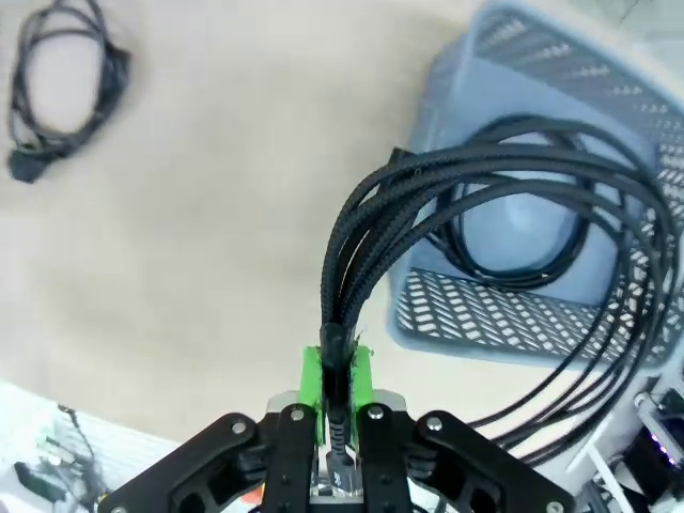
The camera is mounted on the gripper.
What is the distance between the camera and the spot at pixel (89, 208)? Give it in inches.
Around 12.9 inches.
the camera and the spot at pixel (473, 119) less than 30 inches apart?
yes
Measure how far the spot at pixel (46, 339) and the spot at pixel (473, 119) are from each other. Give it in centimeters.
Around 54.7 centimeters, point to point.
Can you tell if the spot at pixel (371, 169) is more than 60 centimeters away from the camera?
no
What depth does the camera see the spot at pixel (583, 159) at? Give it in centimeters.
Maybe 11.2 centimeters.
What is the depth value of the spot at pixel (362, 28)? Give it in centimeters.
Close to 27.7 centimeters.
